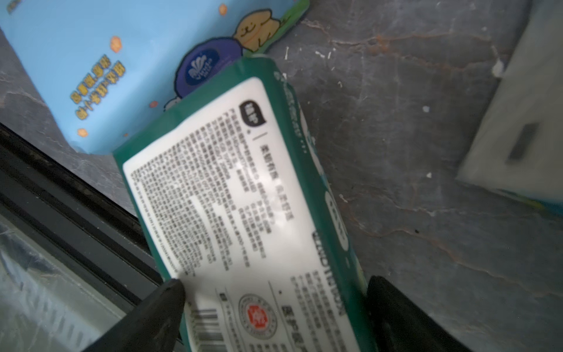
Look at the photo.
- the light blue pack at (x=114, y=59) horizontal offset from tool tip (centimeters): 7.1 left
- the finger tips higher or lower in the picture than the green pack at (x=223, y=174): lower
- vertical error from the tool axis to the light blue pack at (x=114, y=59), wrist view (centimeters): 9.2 up
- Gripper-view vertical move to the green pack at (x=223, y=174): up
